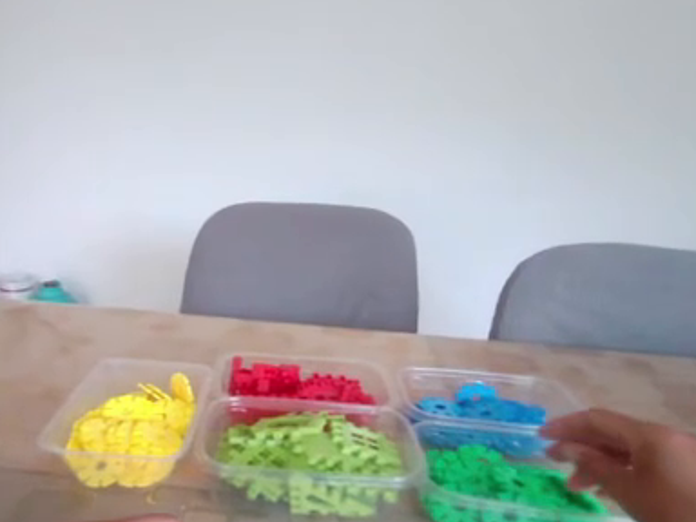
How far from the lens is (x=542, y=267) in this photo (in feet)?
2.854

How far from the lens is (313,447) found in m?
0.395

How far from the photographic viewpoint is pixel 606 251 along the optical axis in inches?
34.42

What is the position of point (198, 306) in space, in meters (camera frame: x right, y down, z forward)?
(-0.269, 0.109, 0.991)

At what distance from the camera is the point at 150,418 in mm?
435

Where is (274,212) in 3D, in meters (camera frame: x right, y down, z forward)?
(-0.132, -0.111, 1.003)

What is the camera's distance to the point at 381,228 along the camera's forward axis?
3.413ft

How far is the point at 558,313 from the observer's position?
0.853 m

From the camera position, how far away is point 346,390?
20.40 inches

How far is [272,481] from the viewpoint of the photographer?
1.244 feet

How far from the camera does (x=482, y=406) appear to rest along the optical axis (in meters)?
0.559

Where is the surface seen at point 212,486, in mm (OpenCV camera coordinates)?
(-100, 224, 397)

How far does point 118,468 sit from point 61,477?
1.89 inches
